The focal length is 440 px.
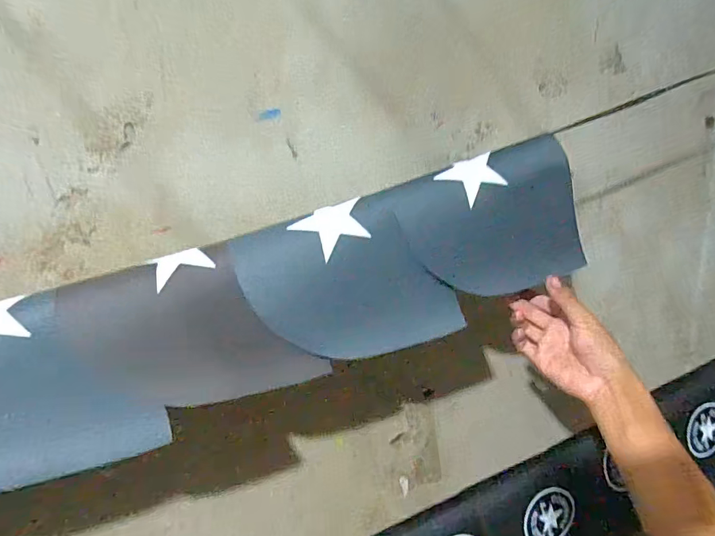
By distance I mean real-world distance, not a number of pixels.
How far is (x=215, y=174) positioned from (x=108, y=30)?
0.167 metres

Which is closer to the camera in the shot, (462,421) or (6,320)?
(6,320)

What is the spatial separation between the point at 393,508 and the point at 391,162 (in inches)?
22.84

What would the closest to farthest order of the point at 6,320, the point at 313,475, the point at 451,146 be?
the point at 6,320 < the point at 451,146 < the point at 313,475

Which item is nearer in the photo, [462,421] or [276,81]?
[276,81]

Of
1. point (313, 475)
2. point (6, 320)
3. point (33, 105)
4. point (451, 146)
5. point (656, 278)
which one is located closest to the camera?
point (6, 320)

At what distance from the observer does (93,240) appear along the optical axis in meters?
0.525

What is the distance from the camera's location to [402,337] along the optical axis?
45.3 centimetres

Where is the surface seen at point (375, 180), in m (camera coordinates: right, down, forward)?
(0.027, -0.118, 0.594)

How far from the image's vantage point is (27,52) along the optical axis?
46.2cm

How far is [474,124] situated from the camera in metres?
0.608

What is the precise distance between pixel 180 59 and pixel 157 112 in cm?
6.1

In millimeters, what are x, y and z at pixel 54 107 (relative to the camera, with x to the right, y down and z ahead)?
(-307, -163, 478)

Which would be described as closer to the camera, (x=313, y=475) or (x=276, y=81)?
(x=276, y=81)

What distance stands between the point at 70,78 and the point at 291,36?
234 millimetres

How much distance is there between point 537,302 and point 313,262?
272 millimetres

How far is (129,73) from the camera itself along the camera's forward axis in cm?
47.9

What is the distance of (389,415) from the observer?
0.721 metres

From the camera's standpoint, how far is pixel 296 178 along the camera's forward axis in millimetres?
564

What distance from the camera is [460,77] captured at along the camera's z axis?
23.16 inches

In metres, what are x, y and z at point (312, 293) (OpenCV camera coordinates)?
(-0.042, 0.025, 0.422)

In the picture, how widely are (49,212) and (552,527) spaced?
0.677m

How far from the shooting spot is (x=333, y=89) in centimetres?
55.9
